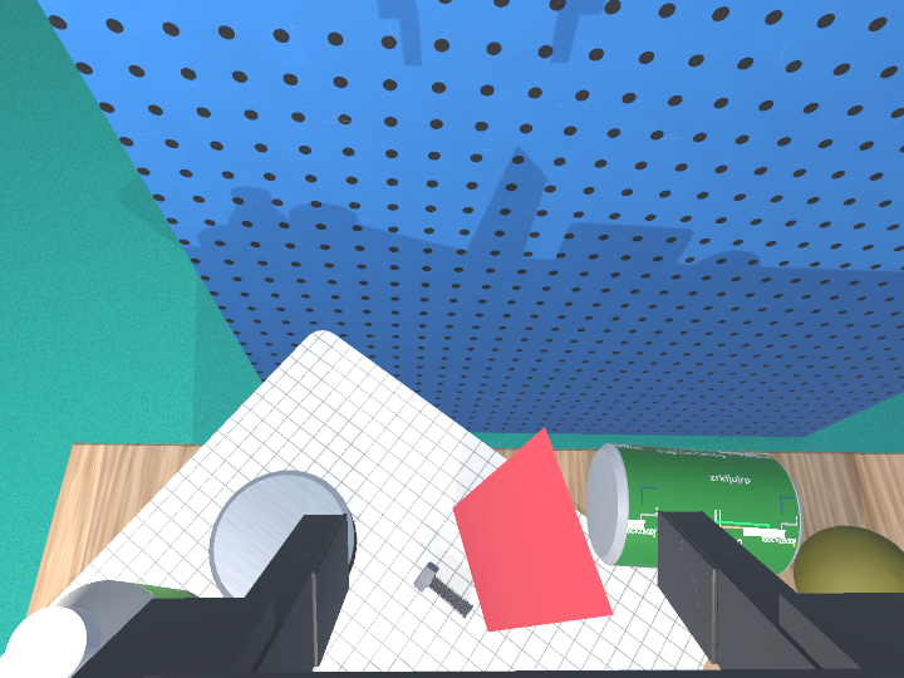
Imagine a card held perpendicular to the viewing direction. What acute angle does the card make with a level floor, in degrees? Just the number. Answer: 26
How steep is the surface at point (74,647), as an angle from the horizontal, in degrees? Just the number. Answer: 0
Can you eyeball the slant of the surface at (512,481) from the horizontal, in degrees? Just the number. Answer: 79
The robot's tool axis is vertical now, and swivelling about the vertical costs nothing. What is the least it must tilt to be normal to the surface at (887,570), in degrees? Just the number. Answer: 9
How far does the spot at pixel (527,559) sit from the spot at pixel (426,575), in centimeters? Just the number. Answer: 9
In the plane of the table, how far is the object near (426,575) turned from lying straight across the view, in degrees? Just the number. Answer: 37
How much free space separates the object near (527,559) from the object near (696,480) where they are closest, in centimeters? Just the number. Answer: 5
